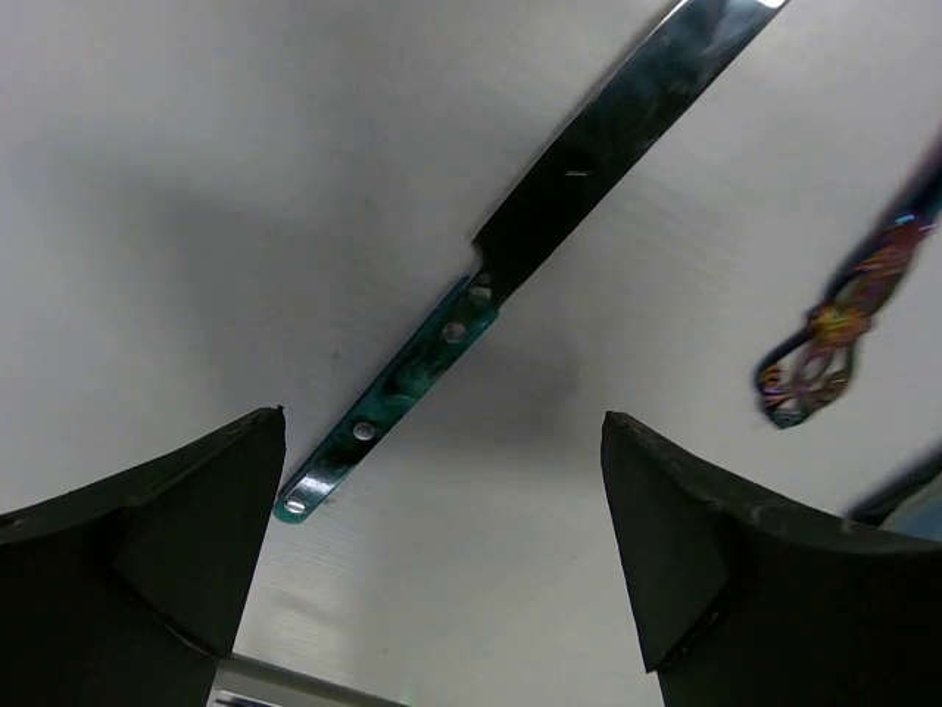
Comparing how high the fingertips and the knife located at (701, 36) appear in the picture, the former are lower.
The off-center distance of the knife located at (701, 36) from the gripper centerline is 5.3 cm right.
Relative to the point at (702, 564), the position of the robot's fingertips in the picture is higher.
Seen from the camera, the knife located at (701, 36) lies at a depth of 11.5 cm.
